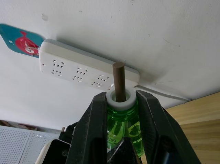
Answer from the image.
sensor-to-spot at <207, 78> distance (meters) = 0.265
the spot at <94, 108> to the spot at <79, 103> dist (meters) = 0.401
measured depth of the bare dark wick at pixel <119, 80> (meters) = 0.083
